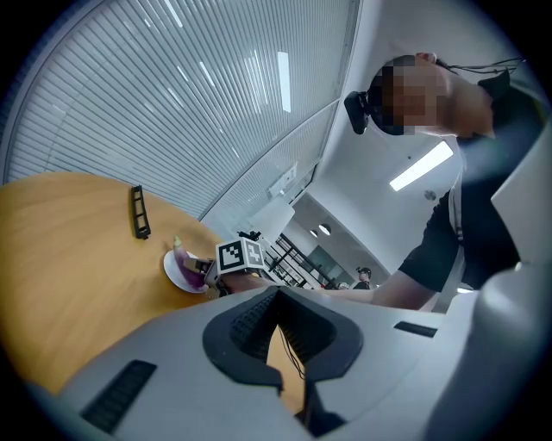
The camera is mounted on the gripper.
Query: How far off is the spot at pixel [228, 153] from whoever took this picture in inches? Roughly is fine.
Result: About 28 in.
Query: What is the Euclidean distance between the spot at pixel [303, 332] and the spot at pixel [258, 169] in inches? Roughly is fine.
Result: I'd say 43 in.
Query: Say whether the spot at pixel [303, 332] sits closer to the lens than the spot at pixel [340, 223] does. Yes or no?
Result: Yes.
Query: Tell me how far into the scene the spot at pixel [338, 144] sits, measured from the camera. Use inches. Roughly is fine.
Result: The spot at pixel [338, 144] sits about 82 in away.
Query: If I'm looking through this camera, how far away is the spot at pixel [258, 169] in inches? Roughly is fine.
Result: It's roughly 41 in from the lens.
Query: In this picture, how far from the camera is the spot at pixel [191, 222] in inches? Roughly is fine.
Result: The depth is 23 in.
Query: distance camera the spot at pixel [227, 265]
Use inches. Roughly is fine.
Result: 9 in.
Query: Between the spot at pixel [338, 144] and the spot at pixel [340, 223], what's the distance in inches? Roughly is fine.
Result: About 67 in apart.
